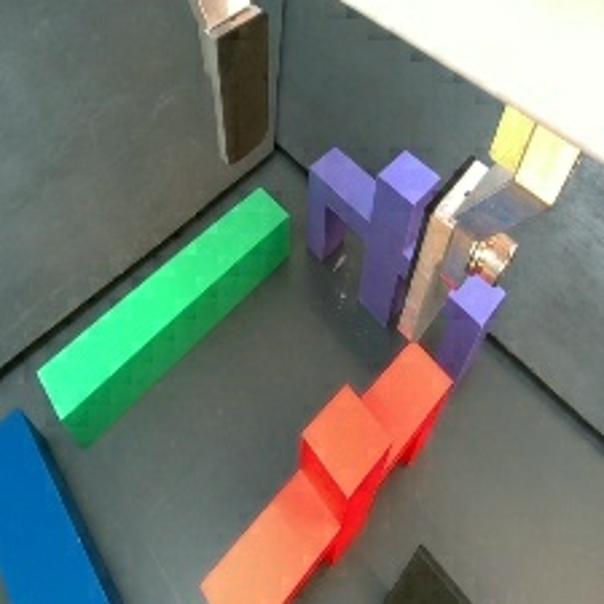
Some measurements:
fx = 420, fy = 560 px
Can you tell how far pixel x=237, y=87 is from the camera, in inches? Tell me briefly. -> Pixel x=237, y=87 appears at a camera distance of 6.4 in.
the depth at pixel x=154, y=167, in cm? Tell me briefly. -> Pixel x=154, y=167 has a depth from the camera of 36.4 cm.
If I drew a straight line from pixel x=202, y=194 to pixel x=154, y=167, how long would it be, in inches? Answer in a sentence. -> A string stretched from pixel x=202, y=194 to pixel x=154, y=167 would measure 1.8 in.
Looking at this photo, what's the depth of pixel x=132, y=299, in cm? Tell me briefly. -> The camera sees pixel x=132, y=299 at a depth of 30.3 cm.
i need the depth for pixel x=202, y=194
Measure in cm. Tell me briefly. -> Looking through the camera, pixel x=202, y=194 is about 38.9 cm away.
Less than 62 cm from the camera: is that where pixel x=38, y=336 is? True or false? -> True
